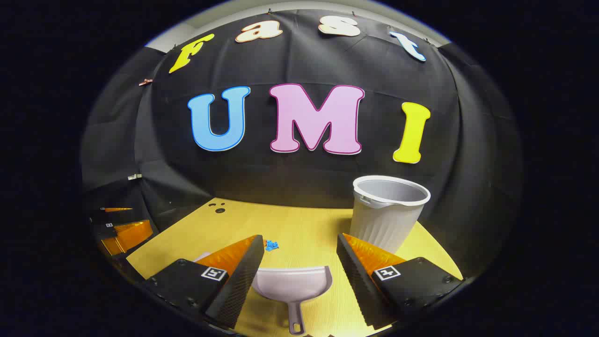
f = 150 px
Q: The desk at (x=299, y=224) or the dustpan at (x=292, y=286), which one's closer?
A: That's the dustpan.
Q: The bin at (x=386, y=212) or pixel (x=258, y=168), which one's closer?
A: That's the bin at (x=386, y=212).
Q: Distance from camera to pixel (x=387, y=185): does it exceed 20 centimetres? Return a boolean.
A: true
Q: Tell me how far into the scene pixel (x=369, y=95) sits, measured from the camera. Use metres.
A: 0.462 metres from the camera.
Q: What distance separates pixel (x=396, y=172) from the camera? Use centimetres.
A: About 56.9 centimetres from the camera.
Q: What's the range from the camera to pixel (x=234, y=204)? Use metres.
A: Somewhere near 0.694 metres.
